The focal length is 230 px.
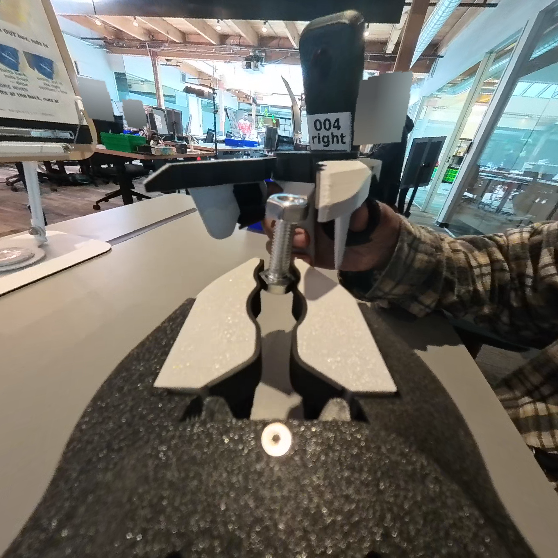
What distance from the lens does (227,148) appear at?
3247mm

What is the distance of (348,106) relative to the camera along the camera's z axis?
0.590 ft

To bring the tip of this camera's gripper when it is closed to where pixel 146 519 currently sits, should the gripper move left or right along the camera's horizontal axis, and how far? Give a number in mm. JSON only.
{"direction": "left", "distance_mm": 21}

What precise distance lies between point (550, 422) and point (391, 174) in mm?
1665

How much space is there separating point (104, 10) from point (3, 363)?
6.208 metres

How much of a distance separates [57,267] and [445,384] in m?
0.527

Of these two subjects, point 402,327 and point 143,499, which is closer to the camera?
point 143,499

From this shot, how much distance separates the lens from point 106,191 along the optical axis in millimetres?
3564

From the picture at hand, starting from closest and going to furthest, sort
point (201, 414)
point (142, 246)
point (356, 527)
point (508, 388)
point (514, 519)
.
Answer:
point (356, 527)
point (201, 414)
point (514, 519)
point (508, 388)
point (142, 246)

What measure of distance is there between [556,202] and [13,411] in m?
3.385

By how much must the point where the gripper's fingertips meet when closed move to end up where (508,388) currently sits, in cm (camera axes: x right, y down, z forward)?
(28.6, 14.5, 14.7)

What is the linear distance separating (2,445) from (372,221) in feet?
1.029

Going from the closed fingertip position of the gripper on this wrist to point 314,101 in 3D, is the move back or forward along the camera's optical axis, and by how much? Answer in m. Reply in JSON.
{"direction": "forward", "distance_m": 0.044}

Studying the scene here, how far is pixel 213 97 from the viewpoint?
2699mm

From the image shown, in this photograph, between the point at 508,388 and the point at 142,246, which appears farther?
the point at 142,246

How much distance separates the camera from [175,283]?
1.148 feet

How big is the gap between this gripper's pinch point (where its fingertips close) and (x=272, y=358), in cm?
14.1

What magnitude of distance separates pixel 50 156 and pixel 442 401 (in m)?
0.506

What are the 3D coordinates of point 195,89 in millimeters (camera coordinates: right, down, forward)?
(-927, -2116, 2608)

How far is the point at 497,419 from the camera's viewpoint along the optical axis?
0.215 meters

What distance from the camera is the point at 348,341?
7.8cm

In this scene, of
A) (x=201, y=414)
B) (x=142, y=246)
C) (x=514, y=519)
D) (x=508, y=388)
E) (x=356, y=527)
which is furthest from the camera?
(x=142, y=246)

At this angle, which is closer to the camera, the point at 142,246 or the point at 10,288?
the point at 10,288

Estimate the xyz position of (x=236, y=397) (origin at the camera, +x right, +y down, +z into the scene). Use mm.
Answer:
(-13, 36, 72)

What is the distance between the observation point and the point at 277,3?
3.145 m

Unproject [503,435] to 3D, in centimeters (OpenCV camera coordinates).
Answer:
(19.4, 13.5, 20.2)

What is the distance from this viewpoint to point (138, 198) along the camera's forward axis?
330.6cm
